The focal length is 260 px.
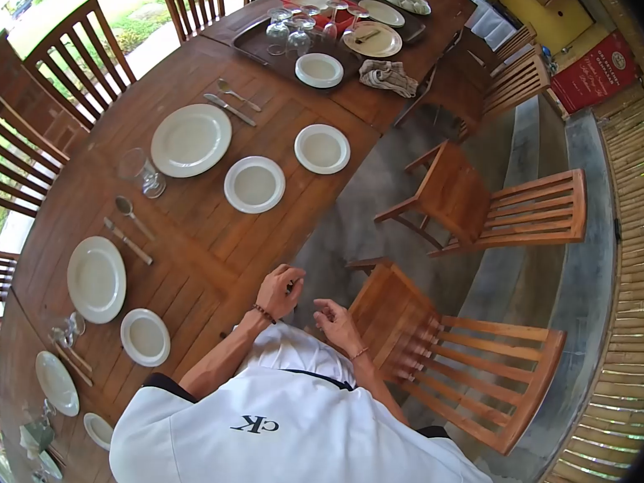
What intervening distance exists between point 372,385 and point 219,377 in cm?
29.1

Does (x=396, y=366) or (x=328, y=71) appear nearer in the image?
(x=328, y=71)

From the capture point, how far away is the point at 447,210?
1.04 meters

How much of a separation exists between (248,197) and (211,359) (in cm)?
37.5

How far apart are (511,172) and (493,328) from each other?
5.194 feet

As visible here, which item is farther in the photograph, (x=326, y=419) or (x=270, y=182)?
(x=270, y=182)

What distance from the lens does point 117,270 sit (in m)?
0.47

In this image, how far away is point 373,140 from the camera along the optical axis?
0.70 metres

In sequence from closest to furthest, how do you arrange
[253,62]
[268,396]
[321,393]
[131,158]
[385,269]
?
[268,396], [321,393], [131,158], [253,62], [385,269]

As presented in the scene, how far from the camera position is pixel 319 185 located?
2.105ft

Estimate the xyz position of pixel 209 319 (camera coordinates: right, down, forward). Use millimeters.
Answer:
(-261, 185, 541)

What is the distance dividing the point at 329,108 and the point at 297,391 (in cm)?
70.6

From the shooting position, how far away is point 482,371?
0.65 m

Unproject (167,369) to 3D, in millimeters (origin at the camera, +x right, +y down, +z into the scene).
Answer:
(-378, 322, 494)

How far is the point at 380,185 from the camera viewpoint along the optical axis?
1.48 m

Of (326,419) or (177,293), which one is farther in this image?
(177,293)

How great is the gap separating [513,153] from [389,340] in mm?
2068

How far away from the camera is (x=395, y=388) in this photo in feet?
3.49

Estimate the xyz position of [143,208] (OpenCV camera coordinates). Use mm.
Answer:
(-453, -83, 535)

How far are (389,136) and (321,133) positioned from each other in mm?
1074

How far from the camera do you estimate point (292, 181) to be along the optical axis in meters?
0.63

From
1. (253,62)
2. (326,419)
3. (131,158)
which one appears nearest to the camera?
(326,419)

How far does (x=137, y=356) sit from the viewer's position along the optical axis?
47.7 cm
